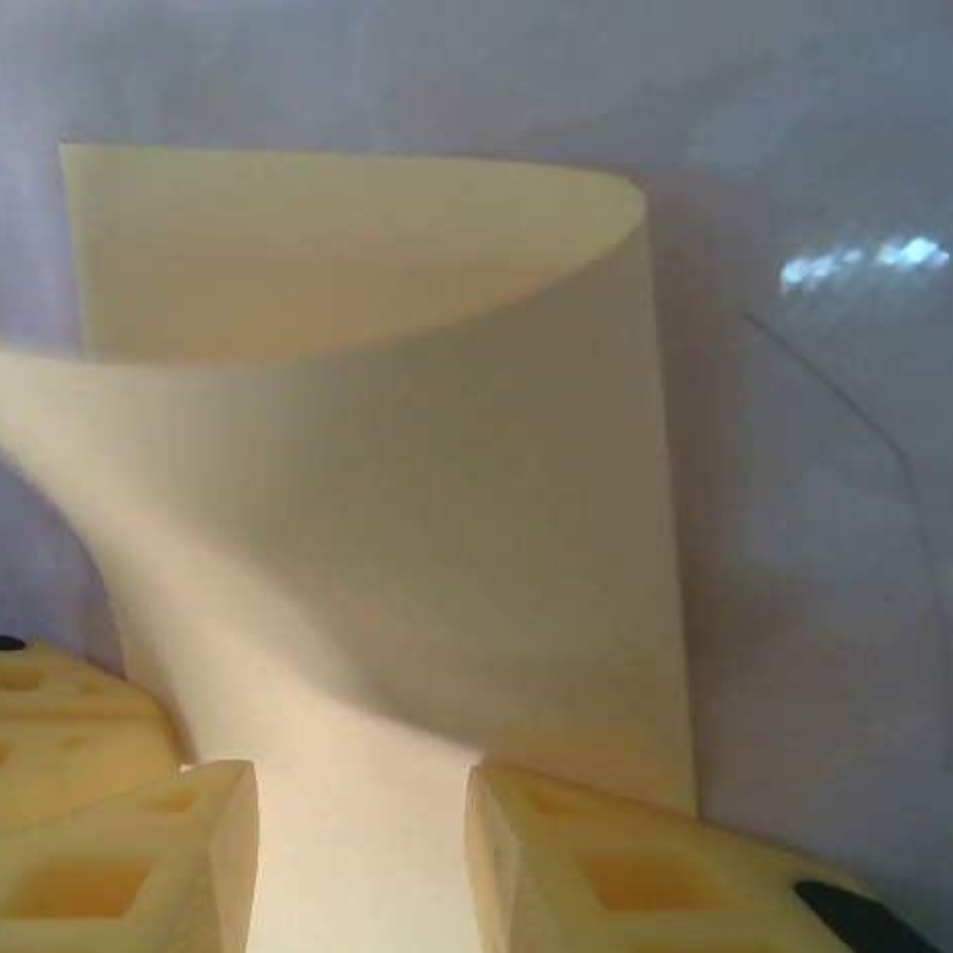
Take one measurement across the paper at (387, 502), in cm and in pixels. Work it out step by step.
Real size: about 8.5 cm
Edge pixels: (142, 149), (582, 782)
Apparent size = sqrt((582 - 142)^2 + (782 - 149)^2) = 771 px
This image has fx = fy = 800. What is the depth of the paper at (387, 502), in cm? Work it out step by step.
Distance from the camera = focal length * real size / apparent size = 800 * 8.5 / 771 = 8.8 cm
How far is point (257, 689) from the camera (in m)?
0.110
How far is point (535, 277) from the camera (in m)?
0.066
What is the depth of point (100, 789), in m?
0.117
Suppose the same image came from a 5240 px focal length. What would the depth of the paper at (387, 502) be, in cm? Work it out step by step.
Distance from the camera = focal length * real size / apparent size = 5240 * 8.5 / 771 = 57.8 cm
